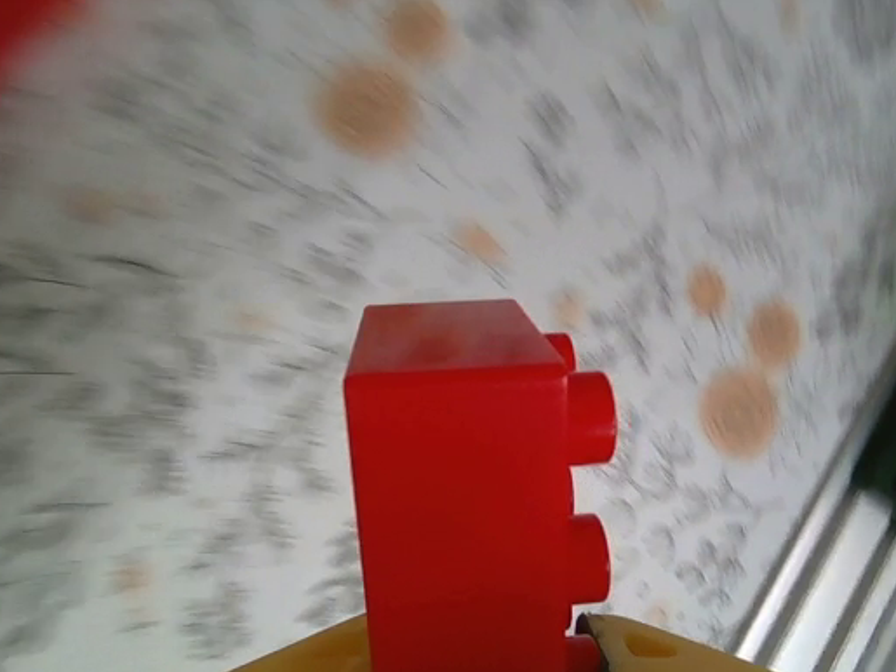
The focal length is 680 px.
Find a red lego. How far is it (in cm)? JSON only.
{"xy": [472, 409], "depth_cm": 5.9}
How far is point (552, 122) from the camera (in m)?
0.285
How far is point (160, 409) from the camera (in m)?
0.239
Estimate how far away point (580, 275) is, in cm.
28.4
